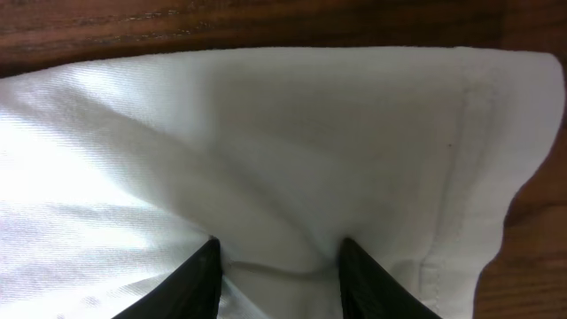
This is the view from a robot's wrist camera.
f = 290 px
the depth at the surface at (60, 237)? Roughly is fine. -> 9 centimetres.
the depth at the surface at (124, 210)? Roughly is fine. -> 9 centimetres.
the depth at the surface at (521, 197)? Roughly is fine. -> 9 centimetres.
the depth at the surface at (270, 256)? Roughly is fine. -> 9 centimetres.
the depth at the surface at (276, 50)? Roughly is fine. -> 8 centimetres.
